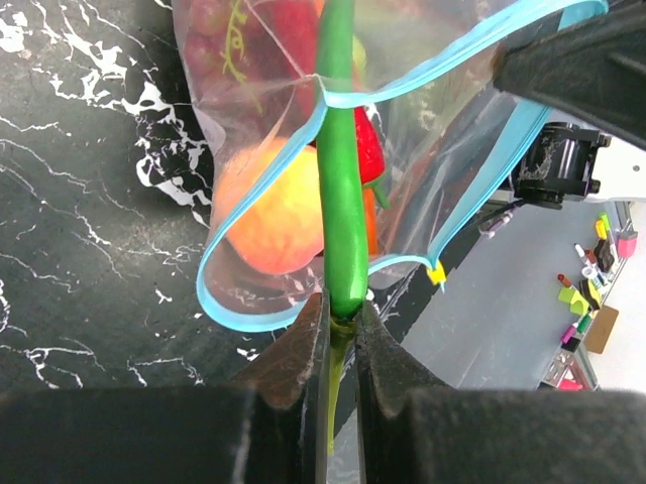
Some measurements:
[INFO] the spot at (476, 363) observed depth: 64 cm
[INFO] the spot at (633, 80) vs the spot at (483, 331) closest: the spot at (633, 80)
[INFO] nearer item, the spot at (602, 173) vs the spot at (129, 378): the spot at (129, 378)
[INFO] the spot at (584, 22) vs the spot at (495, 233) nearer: the spot at (584, 22)
